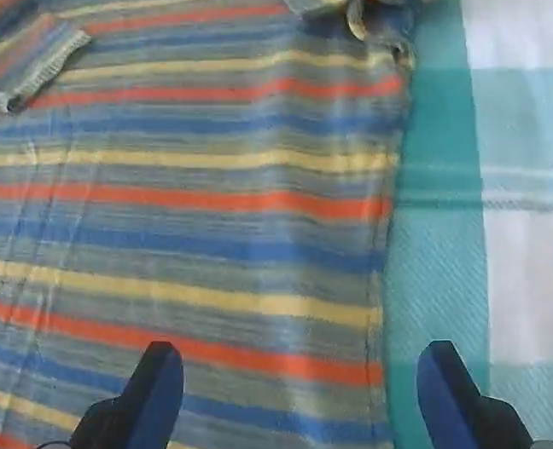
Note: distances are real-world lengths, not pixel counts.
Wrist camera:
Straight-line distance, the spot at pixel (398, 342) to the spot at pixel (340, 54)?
7.0 in.

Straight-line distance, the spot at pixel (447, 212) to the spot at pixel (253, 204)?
3.9 in.

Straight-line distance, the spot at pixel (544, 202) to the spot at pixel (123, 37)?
12.5 in.

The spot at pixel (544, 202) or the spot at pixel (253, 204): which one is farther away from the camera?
The spot at pixel (253, 204).

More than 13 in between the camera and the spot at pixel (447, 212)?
No.

